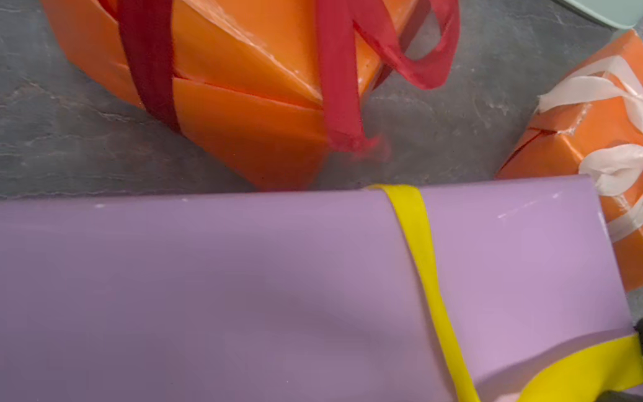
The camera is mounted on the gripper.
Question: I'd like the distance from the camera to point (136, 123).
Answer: 26.6 cm.

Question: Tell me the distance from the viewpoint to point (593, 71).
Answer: 28.7 cm.

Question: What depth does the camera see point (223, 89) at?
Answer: 19.6 cm.

